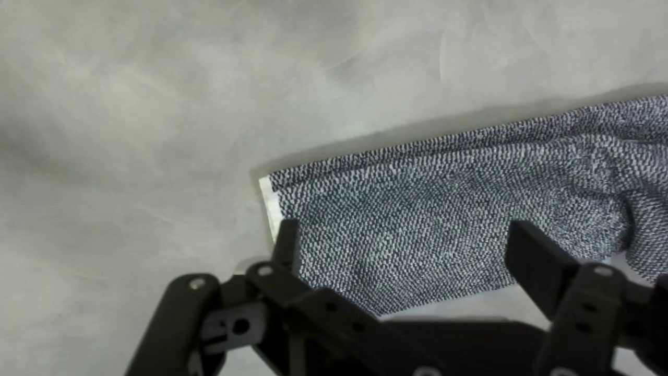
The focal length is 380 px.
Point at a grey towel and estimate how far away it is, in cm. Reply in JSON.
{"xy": [404, 209], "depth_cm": 27.1}
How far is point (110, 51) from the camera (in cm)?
22.3
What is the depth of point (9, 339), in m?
0.274
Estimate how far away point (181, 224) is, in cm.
26.6
